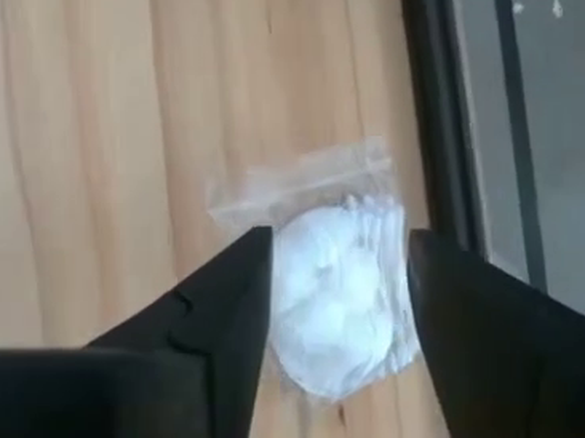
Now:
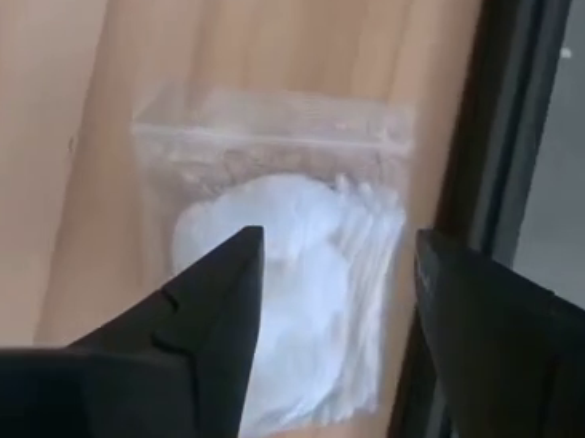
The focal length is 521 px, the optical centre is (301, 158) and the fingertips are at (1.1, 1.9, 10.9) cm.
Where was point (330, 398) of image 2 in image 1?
[393, 349]
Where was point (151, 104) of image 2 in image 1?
[213, 195]
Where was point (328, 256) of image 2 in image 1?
[358, 253]
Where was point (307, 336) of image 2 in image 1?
[362, 311]
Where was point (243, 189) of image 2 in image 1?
[289, 229]
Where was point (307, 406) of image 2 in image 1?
[378, 358]
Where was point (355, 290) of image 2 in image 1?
[385, 271]
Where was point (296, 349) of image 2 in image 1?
[356, 321]
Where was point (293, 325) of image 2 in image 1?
[350, 307]
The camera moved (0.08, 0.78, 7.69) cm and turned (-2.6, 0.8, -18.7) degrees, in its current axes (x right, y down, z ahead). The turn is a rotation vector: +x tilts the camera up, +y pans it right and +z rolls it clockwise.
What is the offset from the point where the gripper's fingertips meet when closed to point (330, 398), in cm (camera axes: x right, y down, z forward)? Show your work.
Match in image 1: (393, 349)
Lens distortion: small
Corrected for the turn = (393, 349) rotated by (2.6, -0.8, 18.7) degrees = (323, 340)
Shift in y = 340 - 398 = -58 px
Pixels from centre = 340 - 158 = 182 px
Depth = (focal length * move down - pixels from centre * move ahead) / shift = (521 * 0.78 - 182 * 7.69) / (-58) = (406.38 - 1399.58) / (-58) = -993.2 / (-58) = 17.1 cm
Right of the camera = (x - centre x) * depth / focal length = (330 - 301) * 17.1 / 521 = 1.0 cm
Down from the camera = (y - centre y) * depth / focal length = (398 - 158) * 17.1 / 521 = 7.9 cm
Offset = (right, down, depth) - fingertips = (1.0, 7.9, 17.1) - (1.1, 1.9, 10.9) = (-0.1, 6.0, 6.2) cm
Between the fingers? no
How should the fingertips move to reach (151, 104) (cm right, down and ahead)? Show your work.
Match in image 1: (213, 195)
Lens distortion: small
Corrected for the turn = (213, 195) rotated by (2.6, -0.8, 18.7) degrees = (202, 140)
Shift in x = 202 - 151 = 51 px
Pixels from centre = 202 - 301 = -99 px
Depth = (focal length * move right - pixels from centre * move ahead) / shift = (521 * 0.08 - (-99) * 7.69) / 51 = (41.68 - (-761.31)) / 51 = 802.99 / 51 = 15.7 cm
Right of the camera = (x - centre x) * depth / focal length = (151 - 301) * 15.7 / 521 = -4.5 cm
Down from the camera = (y - centre y) * depth / focal length = (104 - 158) * 15.7 / 521 = -1.6 cm
Offset = (right, down, depth) - fingertips = (-4.5, -1.6, 15.7) - (1.1, 1.9, 10.9) = (-5.6, -3.5, 4.8) cm
Between the fingers? no
